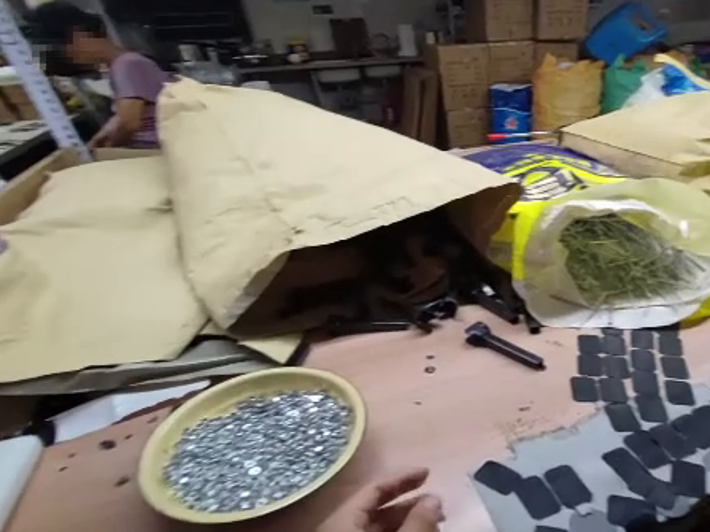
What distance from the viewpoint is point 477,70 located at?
248.6 cm

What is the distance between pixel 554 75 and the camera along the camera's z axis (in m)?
2.316

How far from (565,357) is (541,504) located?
20.3 cm

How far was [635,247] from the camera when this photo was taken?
0.730 metres

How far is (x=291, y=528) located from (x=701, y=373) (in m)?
0.422

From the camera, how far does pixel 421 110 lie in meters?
2.826

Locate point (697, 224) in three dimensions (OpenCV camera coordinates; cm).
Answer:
(45.6, -7.1, 59.1)

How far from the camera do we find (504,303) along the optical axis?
0.651 meters

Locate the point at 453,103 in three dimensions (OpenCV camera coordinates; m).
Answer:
(0.555, -1.249, 2.722)

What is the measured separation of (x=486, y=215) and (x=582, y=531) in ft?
1.527

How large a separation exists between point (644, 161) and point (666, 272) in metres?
0.296

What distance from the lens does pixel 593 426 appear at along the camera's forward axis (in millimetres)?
456

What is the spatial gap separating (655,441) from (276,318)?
451 millimetres

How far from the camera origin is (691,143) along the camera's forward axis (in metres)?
0.742

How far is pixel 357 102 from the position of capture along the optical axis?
165.47 inches

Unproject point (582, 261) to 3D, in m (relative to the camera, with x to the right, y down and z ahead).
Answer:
(0.341, -0.008, 0.709)

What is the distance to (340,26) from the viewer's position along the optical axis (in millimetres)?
3893

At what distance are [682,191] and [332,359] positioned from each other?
1.713 ft
